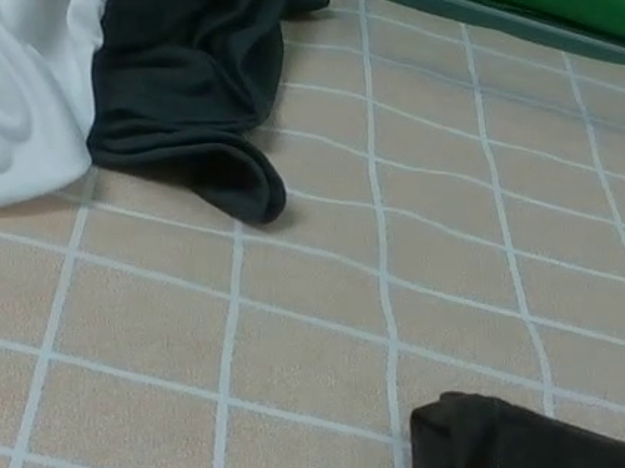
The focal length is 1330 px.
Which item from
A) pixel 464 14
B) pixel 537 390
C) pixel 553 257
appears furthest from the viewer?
pixel 464 14

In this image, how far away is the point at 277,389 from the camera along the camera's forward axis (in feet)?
1.19

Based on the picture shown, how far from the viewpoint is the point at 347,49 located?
1.870ft

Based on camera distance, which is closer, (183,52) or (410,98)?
(183,52)

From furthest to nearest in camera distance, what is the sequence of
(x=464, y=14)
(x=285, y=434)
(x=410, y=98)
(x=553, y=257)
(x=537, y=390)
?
(x=464, y=14) → (x=410, y=98) → (x=553, y=257) → (x=537, y=390) → (x=285, y=434)

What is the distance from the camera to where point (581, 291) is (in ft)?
1.51

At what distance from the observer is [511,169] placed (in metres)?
0.52

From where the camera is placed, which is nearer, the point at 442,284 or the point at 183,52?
the point at 442,284

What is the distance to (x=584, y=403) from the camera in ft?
1.32

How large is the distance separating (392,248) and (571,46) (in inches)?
9.54

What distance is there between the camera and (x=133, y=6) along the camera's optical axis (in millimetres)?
473

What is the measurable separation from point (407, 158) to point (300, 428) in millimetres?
173

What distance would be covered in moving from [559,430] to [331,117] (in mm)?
180

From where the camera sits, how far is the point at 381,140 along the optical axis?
0.51 meters

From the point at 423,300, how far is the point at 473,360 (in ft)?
0.10

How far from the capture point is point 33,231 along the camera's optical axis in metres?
0.39

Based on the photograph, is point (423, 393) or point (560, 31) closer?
point (423, 393)

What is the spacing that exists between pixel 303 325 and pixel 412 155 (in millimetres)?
132

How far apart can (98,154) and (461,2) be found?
0.855 ft

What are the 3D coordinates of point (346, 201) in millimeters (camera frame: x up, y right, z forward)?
(11, 12, 462)

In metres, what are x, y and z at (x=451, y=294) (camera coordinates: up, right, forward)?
(-0.020, 0.044, 0.431)

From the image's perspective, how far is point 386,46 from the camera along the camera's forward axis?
0.58 metres

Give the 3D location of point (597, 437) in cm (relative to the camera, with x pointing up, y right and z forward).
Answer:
(-5.8, 8.0, 38.0)
